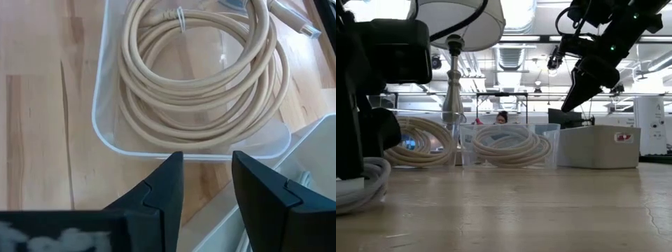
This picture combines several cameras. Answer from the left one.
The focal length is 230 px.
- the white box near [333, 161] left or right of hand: right
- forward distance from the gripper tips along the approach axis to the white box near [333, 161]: 9.9 centimetres
